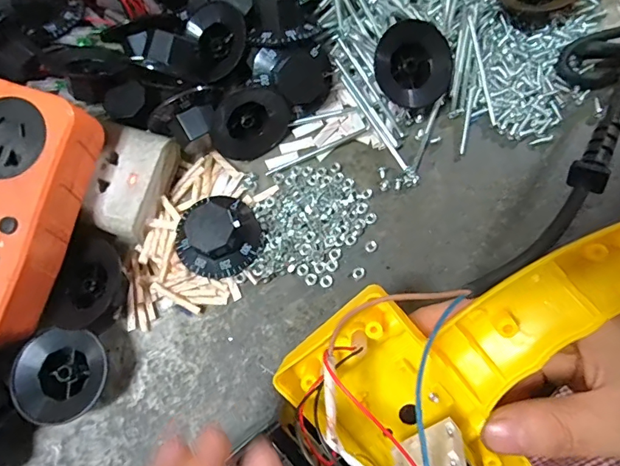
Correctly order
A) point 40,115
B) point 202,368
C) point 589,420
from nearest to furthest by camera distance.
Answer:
point 589,420 → point 40,115 → point 202,368

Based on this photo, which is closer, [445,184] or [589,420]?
[589,420]

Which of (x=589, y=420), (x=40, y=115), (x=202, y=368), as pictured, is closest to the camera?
(x=589, y=420)

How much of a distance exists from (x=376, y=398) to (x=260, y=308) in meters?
0.09

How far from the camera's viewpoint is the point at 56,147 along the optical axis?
23.1 cm

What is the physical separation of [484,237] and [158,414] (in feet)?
0.69

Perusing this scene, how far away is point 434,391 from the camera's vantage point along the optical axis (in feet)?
0.66

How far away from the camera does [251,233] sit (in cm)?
26.6

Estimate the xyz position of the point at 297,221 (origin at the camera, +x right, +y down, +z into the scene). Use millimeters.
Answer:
(-7, -7, 268)

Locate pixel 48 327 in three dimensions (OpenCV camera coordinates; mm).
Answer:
(-139, 50, 248)

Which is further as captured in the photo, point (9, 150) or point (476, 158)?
point (476, 158)

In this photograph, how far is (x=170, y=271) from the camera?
10.43 inches

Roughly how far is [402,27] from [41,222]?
220 millimetres

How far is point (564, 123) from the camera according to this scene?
0.909 ft

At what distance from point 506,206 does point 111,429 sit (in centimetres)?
26.0

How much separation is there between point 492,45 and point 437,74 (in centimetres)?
5.2

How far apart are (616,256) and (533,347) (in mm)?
48

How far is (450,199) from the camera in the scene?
0.27 m

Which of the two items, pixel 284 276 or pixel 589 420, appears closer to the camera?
pixel 589 420

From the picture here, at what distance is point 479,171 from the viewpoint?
0.899ft

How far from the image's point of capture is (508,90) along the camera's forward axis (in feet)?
0.91

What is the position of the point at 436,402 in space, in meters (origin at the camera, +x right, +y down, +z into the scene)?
(0.057, 0.076, 0.201)

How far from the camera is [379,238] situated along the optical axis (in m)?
0.27
